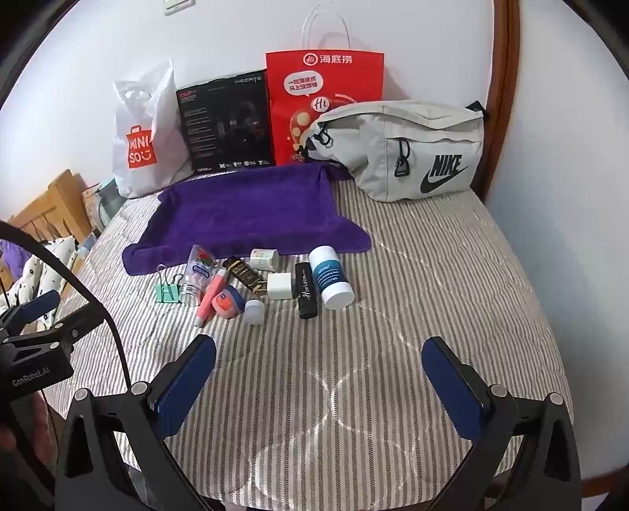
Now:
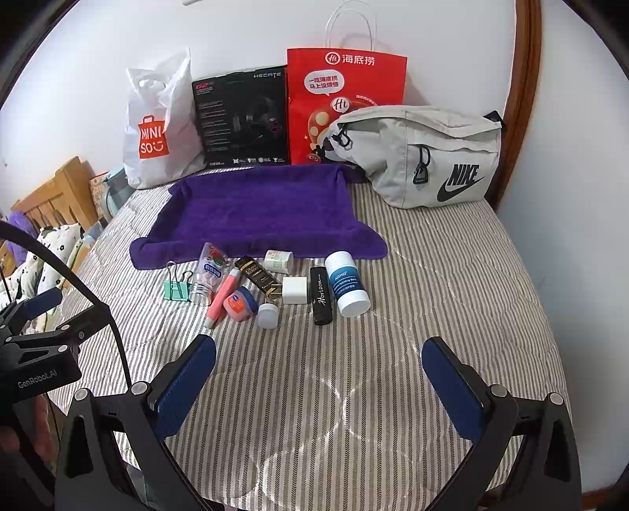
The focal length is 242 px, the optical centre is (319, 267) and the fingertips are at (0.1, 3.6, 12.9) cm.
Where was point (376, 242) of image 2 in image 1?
[360, 236]
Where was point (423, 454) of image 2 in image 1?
[416, 443]
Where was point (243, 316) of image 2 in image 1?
[231, 314]
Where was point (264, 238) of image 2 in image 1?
[250, 238]
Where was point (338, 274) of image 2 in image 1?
[321, 267]
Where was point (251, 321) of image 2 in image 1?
[239, 318]
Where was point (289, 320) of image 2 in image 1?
[276, 315]
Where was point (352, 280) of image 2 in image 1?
[335, 273]
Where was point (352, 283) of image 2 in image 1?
[335, 275]
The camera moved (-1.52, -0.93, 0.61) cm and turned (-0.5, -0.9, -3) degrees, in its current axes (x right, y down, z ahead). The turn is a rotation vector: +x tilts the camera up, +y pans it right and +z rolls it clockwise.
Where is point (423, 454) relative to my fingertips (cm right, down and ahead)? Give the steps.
Match in image 1: (416, 443)
Lens distortion: too large to triangulate
Estimated depth ≈ 17.1 cm
Right of the camera ≈ 10.4 cm
Down from the camera ≈ 18.5 cm
Offset = (right, down, depth) - fingertips = (10.4, 18.5, 17.1) - (0.1, 3.6, 12.9) = (10.3, 14.9, 4.2) cm
Between the fingers? no
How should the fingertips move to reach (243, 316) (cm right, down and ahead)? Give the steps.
Match in image 1: (231, 314)
Lens distortion: too large to triangulate
Estimated depth ≈ 26.8 cm
Right of the camera ≈ -8.8 cm
Down from the camera ≈ 5.7 cm
Offset = (right, down, depth) - fingertips = (-8.8, 5.7, 26.8) - (0.1, 3.6, 12.9) = (-8.9, 2.1, 13.9) cm
Between the fingers? no
